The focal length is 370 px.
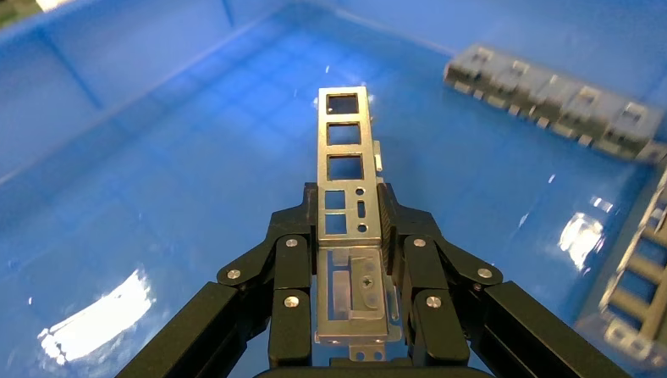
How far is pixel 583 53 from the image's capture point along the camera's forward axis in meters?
0.213

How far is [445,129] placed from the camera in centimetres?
22.7

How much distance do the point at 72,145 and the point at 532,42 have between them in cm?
30.2

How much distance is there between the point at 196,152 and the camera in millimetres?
230

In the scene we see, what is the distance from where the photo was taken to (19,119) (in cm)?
21.7

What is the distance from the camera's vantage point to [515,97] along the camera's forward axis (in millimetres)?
222

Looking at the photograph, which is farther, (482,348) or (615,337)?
(615,337)

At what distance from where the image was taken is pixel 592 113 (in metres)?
0.203

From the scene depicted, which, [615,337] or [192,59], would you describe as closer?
[615,337]

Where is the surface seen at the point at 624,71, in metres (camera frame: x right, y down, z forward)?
(0.160, -0.065, 0.205)

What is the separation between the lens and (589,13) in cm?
19.9

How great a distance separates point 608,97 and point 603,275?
0.349 feet

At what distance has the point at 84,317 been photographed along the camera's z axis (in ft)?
0.569

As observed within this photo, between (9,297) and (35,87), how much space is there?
0.122 meters

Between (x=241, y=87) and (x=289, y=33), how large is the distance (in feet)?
0.229

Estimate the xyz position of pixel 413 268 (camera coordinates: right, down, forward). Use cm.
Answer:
(2.3, 2.3, 10.6)

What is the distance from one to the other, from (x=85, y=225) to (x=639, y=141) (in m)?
0.301

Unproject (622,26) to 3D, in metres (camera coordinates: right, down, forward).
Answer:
(0.150, -0.084, 0.193)

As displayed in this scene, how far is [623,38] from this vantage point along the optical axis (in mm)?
196

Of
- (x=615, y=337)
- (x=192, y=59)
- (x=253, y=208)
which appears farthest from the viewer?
(x=192, y=59)

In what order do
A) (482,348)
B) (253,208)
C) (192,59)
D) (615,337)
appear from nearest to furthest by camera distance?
1. (482,348)
2. (615,337)
3. (253,208)
4. (192,59)

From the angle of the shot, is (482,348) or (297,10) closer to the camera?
(482,348)

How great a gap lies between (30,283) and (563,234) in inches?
10.68
